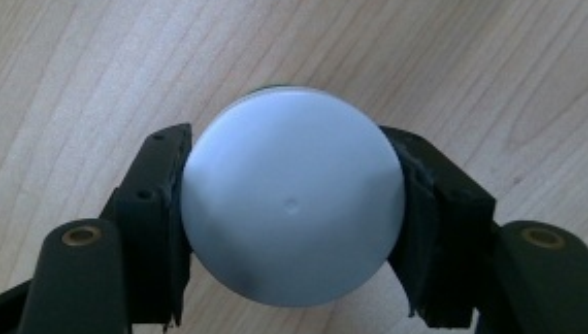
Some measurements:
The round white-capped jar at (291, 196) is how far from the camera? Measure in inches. 3.2
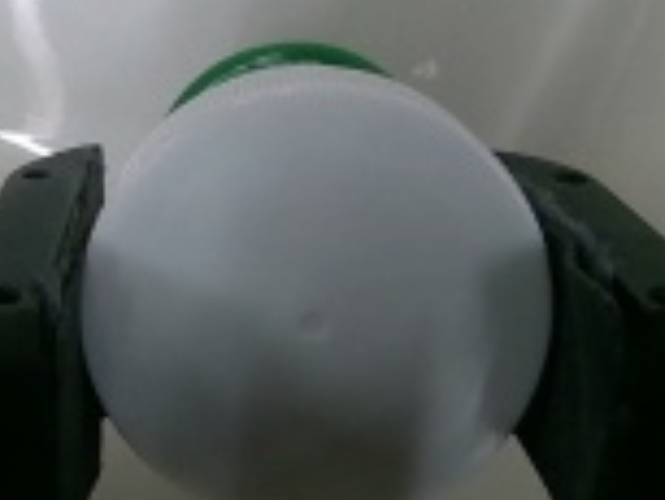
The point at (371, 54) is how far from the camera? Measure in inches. 6.1
